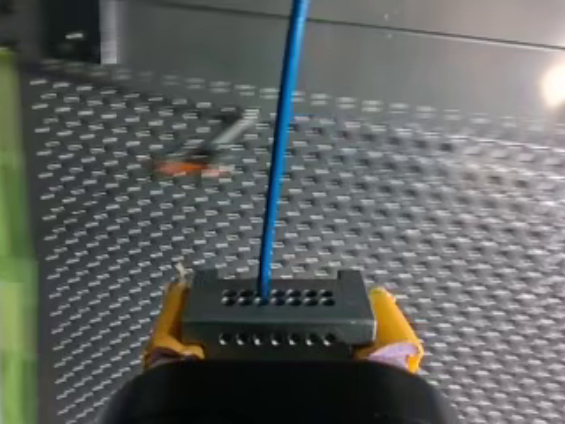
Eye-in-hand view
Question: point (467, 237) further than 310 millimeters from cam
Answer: Yes.

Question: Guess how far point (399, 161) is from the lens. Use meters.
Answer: 0.424 meters.

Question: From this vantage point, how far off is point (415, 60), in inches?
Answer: 15.7 inches.

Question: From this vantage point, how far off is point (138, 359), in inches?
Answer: 20.5 inches.

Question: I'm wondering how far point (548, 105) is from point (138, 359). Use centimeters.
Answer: 42.3 centimeters.

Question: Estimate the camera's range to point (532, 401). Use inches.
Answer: 18.8 inches.

